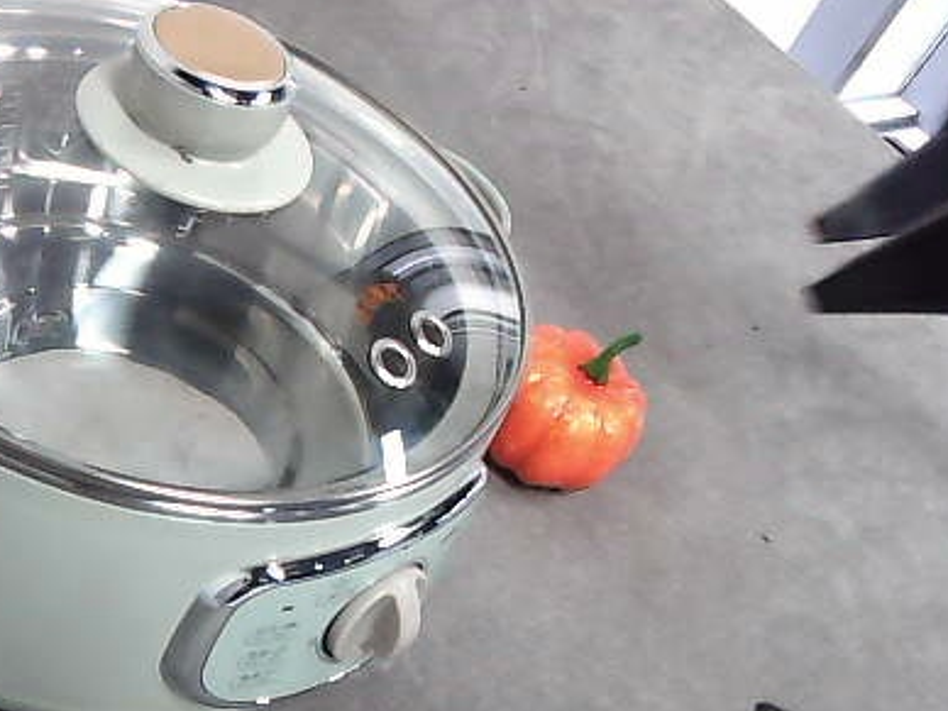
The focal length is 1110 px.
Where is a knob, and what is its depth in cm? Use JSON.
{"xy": [379, 619], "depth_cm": 34.5}
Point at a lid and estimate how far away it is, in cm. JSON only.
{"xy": [96, 326], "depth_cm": 47.1}
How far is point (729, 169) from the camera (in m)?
0.843
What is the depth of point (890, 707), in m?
0.535
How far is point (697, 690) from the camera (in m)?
0.498
